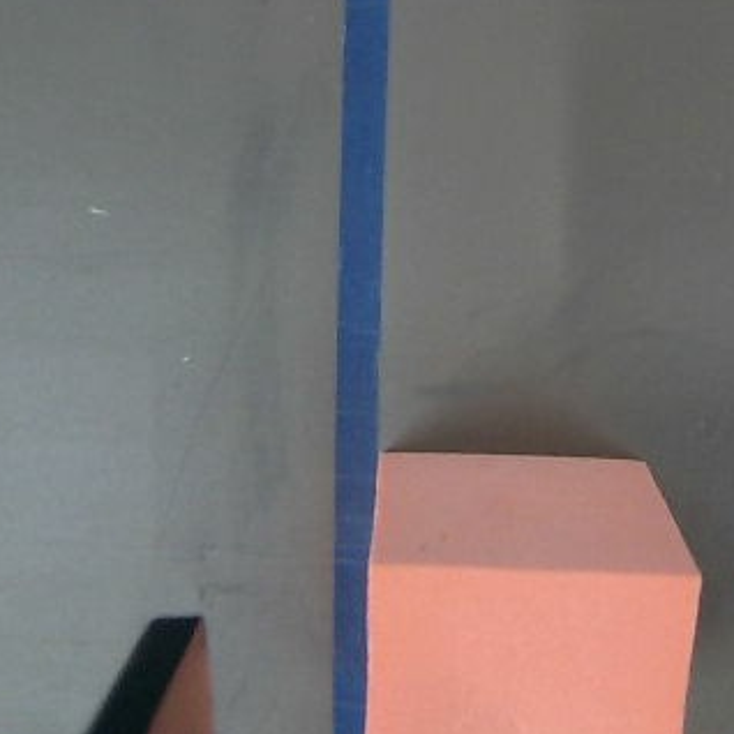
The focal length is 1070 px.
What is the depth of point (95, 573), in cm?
25.8
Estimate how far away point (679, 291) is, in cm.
24.5
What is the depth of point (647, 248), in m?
0.24
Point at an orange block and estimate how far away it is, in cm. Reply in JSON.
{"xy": [532, 605], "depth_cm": 19.6}
